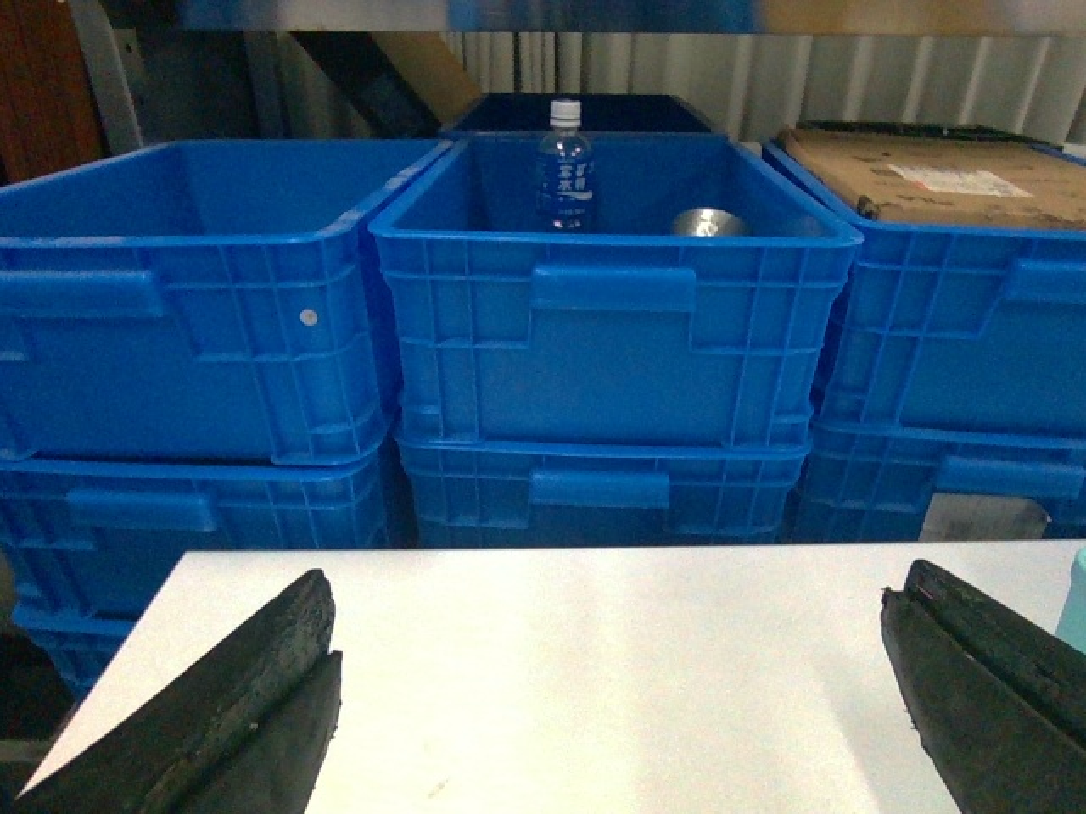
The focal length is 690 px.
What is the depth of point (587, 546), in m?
0.547
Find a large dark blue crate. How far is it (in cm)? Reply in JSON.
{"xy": [956, 331], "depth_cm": 48.7}
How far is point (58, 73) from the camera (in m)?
0.724
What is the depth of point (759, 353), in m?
0.460
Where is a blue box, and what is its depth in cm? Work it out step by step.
Pixel: (632, 331)
Opposite edges: (391, 285), (837, 293)
Apparent size = sqrt((837 - 391)**2 + (293 - 285)**2) = 446 px
Actual size ~ 28.8 cm
Depth = focal length * actual size / apparent size = 690 * 28.8 / 446 = 44.6 cm
